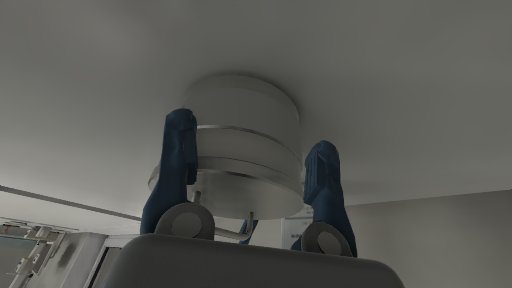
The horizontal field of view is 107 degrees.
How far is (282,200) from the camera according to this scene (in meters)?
0.161

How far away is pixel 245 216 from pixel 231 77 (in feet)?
0.510

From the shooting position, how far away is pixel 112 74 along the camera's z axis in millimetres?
198

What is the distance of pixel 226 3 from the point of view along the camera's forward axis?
13.5cm

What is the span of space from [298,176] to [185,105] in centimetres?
12.1

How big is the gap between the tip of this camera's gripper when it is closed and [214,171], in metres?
0.034

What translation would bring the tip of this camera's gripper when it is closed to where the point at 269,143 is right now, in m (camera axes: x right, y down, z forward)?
(0.011, 0.003, 0.027)

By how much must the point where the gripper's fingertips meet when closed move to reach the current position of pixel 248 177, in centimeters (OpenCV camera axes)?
(-0.5, 2.6, 0.4)

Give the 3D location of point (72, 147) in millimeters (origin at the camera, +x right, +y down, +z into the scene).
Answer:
(-337, 6, 351)

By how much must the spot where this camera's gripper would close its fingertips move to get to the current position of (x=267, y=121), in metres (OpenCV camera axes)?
(0.010, -0.015, 0.034)

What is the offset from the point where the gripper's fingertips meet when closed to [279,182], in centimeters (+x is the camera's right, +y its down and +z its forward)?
(1.7, 3.1, 1.3)

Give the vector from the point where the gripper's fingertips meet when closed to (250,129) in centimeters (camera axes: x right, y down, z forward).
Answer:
(-0.4, -0.8, 2.3)

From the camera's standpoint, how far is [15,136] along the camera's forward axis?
33.5 cm

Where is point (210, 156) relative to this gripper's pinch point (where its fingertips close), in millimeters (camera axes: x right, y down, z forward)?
(-31, 12, 9)

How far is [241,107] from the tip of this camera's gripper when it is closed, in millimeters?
44

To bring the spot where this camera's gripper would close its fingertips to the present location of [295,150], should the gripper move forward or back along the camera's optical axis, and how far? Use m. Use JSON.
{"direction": "forward", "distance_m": 0.045}

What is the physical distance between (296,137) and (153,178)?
125mm

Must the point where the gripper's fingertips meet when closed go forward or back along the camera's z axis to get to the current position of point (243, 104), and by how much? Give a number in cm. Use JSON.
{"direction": "forward", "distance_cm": 3.5}

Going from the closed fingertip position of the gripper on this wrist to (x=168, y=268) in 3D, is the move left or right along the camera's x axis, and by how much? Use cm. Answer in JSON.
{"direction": "left", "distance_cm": 1.7}

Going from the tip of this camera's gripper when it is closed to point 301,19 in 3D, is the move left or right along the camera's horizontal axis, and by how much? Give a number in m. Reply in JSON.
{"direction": "right", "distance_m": 0.033}
